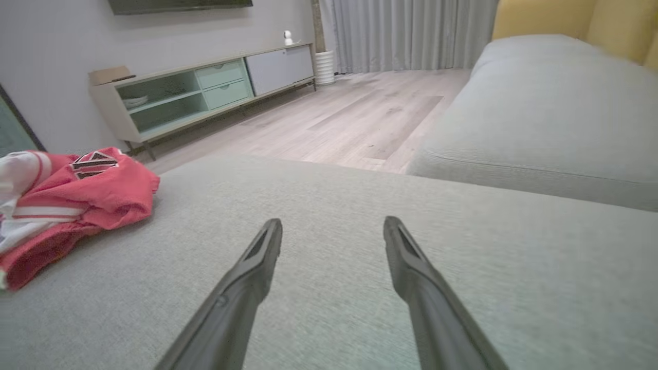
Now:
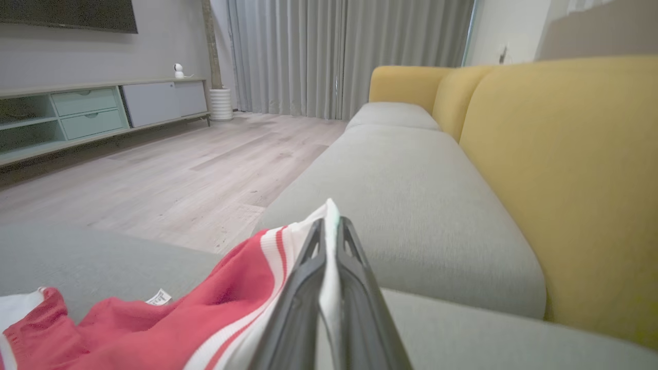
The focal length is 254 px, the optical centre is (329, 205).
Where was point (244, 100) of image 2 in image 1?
[345, 62]
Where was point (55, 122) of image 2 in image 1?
[200, 95]
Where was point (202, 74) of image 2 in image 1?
[307, 39]
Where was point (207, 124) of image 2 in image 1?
[314, 89]
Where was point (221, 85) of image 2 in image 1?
[324, 48]
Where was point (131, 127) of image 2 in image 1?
[255, 96]
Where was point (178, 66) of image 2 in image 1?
[287, 33]
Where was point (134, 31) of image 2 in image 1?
[250, 3]
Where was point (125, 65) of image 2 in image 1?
[245, 38]
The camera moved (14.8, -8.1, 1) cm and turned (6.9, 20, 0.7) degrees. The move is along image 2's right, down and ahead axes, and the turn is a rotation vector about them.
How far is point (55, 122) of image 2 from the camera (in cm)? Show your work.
In image 1: (200, 95)
Lens distortion: too large to triangulate
Estimated depth ≈ 148.9 cm
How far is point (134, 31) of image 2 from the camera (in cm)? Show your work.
In image 1: (250, 3)
Lens distortion: too large to triangulate
Estimated depth ≈ 205.2 cm
